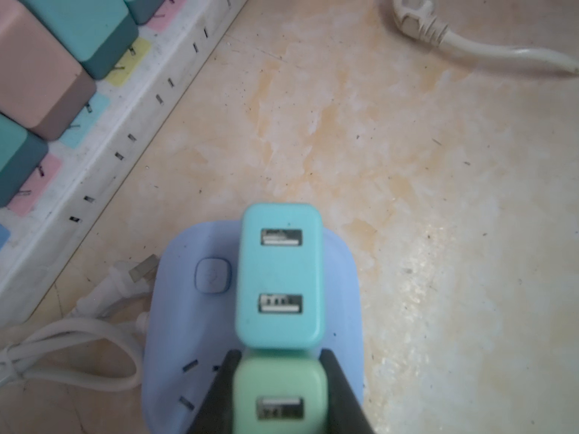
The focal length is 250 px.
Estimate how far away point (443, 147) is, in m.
0.162
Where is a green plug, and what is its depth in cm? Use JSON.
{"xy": [278, 401], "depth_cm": 6.7}
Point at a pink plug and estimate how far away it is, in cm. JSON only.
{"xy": [3, 58], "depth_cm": 10.6}
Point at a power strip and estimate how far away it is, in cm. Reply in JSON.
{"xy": [132, 109], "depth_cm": 14.7}
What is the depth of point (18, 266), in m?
0.127
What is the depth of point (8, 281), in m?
0.127
